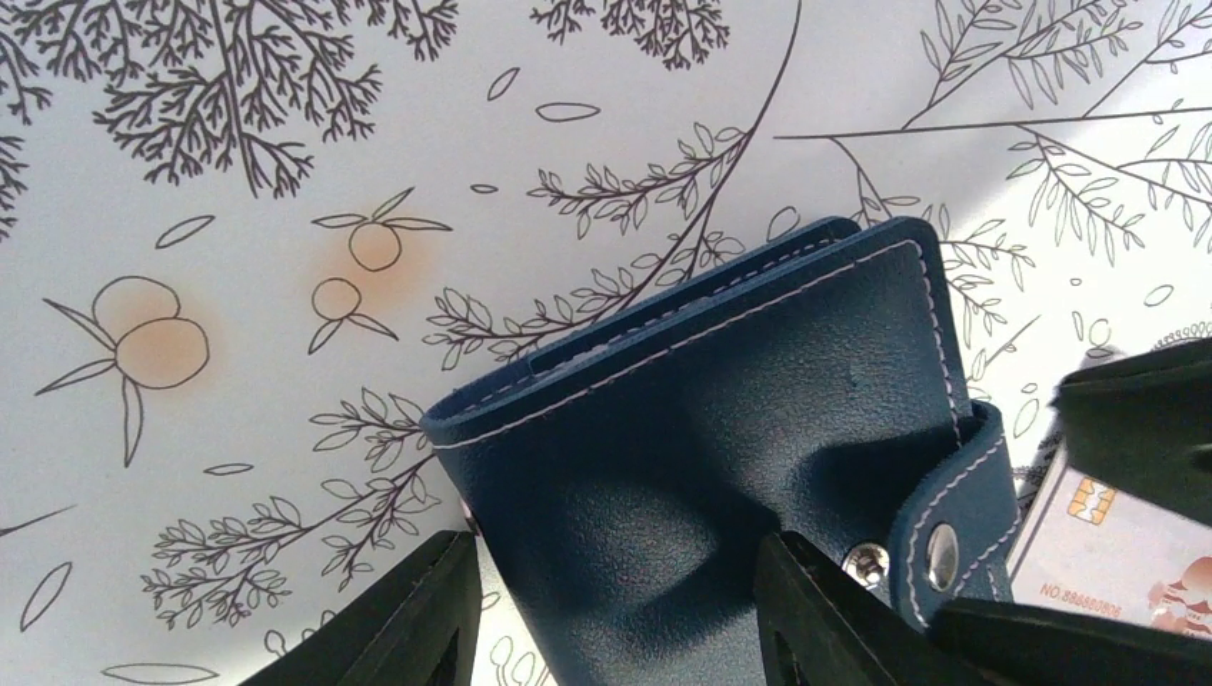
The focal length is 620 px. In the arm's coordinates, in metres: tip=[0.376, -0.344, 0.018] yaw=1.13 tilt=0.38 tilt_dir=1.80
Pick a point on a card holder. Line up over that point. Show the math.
Card holder: pixel (755, 410)
Where the gripper would land: (620, 564)
Gap right in the image ≈ 0.019 m
Gap up in the image ≈ 0.026 m
Image right, in the arm's axes = (cos(yaw), sin(yaw)) = (cos(1.13), sin(1.13)) = (0.427, 0.904)
Image up, in the arm's axes = (-sin(yaw), cos(yaw)) = (-0.904, 0.427)
Move = gap right × image right + gap up × image up = 0.019 × (0.427, 0.904) + 0.026 × (-0.904, 0.427) = (-0.015, 0.028) m
Goal = tip + move = (0.376, -0.344) + (-0.015, 0.028) = (0.361, -0.316) m
Distance to move = √((-0.015)² + 0.028²) = 0.032 m
Lined up already (within 0.02 m)? 0.032 ≥ 0.02, so no
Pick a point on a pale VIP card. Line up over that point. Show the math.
Pale VIP card: pixel (1108, 556)
Where the gripper would land: (620, 564)
Gap right in the image ≈ 0.115 m
Gap up in the image ≈ -0.023 m
Image right, in the arm's axes = (cos(yaw), sin(yaw)) = (cos(1.13), sin(1.13)) = (0.427, 0.904)
Image up, in the arm's axes = (-sin(yaw), cos(yaw)) = (-0.904, 0.427)
Move = gap right × image right + gap up × image up = 0.115 × (0.427, 0.904) + (-0.023) × (-0.904, 0.427) = (0.070, 0.094) m
Goal = tip + move = (0.376, -0.344) + (0.070, 0.094) = (0.446, -0.250) m
Distance to move = √(0.070² + 0.094²) = 0.117 m
Lined up already (within 0.02 m)? 0.117 ≥ 0.02, so no
